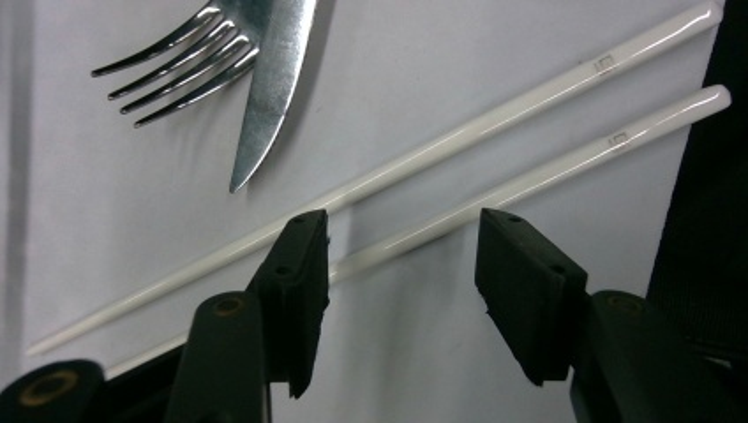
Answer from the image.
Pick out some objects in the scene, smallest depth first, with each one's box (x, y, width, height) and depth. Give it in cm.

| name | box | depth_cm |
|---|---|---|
| white chopstick | [108, 86, 622, 291] | 10.9 |
| silver fork | [92, 0, 226, 192] | 11.5 |
| white chopstick | [26, 2, 696, 354] | 13.4 |

